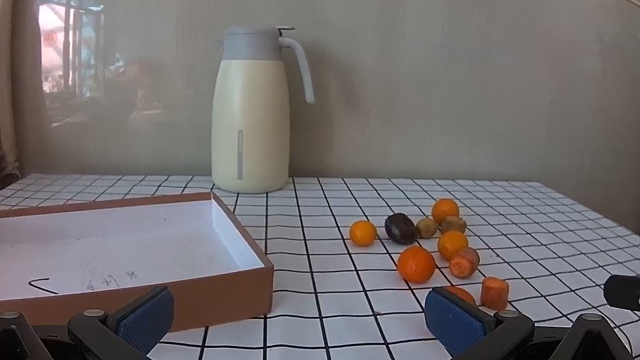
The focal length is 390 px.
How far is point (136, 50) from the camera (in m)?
0.674
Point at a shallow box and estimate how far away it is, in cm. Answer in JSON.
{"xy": [45, 263], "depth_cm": 35.2}
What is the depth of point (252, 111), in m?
0.587
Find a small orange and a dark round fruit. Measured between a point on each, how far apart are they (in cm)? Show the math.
Small orange: at (416, 263), depth ≈ 36.2 cm
Dark round fruit: at (401, 231), depth ≈ 45.3 cm
Offset across the image ≈ 2.6 cm
Depth offset = 45.3 - 36.2 = 9.1 cm
Distance = sqrt(offset across the image^2 + depth offset^2) = sqrt(2.6^2 + 9.1^2) = 9.5 cm
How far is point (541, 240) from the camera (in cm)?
47.3
